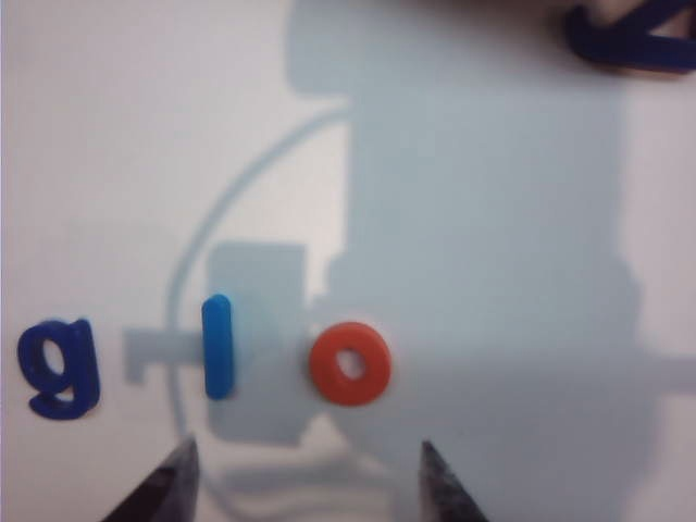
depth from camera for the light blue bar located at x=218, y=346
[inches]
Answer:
Its depth is about 6.0 inches.
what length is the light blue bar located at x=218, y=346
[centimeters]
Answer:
Maybe 3.3 centimeters.
